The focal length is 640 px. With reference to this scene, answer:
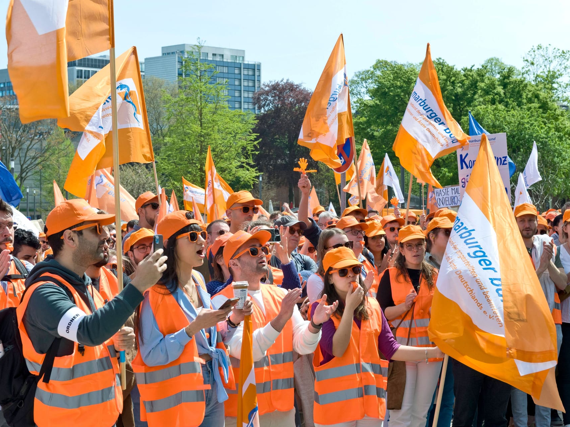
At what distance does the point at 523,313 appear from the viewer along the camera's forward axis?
144 inches

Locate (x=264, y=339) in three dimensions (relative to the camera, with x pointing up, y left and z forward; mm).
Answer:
(-818, 132, 4133)

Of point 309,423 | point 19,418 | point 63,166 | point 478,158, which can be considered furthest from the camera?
point 63,166

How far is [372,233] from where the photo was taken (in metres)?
7.21

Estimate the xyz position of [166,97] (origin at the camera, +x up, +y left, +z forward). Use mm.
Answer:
(5884, 6010, 32236)

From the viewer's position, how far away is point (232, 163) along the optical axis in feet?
111

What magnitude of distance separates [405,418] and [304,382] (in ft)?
3.07

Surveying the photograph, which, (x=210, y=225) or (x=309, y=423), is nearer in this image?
(x=309, y=423)

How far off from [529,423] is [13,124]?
3990 cm

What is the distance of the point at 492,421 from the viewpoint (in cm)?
551

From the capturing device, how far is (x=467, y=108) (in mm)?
39311

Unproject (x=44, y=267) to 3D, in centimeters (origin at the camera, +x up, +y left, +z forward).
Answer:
(-29, 130, 346)

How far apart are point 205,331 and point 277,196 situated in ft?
191

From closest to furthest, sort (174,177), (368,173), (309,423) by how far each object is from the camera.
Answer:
1. (309,423)
2. (368,173)
3. (174,177)

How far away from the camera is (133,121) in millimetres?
7364

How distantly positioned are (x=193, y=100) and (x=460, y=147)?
25.4m

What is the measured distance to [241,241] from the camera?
4431mm

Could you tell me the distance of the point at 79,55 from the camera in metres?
4.40

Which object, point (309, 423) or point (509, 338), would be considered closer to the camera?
point (509, 338)

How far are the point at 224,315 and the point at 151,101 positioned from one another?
193ft

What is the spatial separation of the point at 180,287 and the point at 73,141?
69757 millimetres

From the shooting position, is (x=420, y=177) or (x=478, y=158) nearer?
(x=478, y=158)

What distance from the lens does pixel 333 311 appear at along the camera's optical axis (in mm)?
4218
